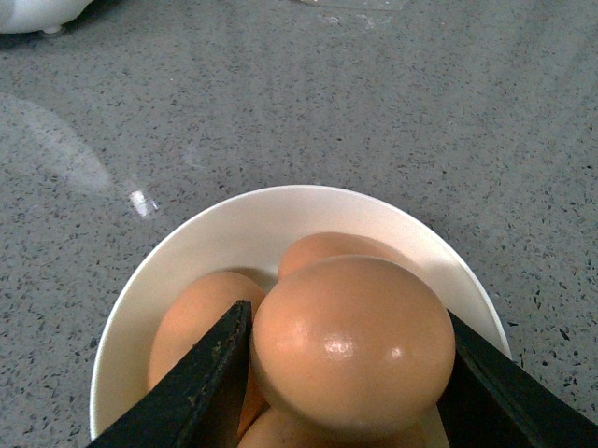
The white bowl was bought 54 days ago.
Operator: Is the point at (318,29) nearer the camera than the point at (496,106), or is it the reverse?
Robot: point at (496,106)
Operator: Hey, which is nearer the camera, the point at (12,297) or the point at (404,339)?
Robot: point at (404,339)
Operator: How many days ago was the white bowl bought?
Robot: 54 days ago
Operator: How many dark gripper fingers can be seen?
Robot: There are two dark gripper fingers.
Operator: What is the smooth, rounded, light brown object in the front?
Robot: It is an egg.
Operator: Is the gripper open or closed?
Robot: Closed around an object
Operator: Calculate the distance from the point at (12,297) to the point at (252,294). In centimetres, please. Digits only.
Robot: 11.9
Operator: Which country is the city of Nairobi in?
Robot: Nairobi is in Kenya.
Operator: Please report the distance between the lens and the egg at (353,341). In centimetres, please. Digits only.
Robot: 7.2
